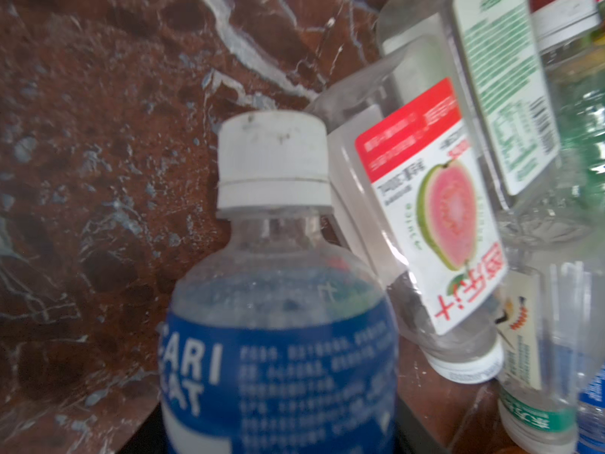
Measured from the camera, the spot at 44,155 is 8.7 cm away.
Seen from the camera, the spot at 131,109 lies at a depth of 9.8 cm.
Between the spot at 287,27 and the spot at 137,162, the one more in the foreground is the spot at 137,162.
distance from the spot at 5,335 to the spot at 34,279 is roughly 2.1 cm
The spot at 34,279 has a depth from the camera of 8.8 cm.
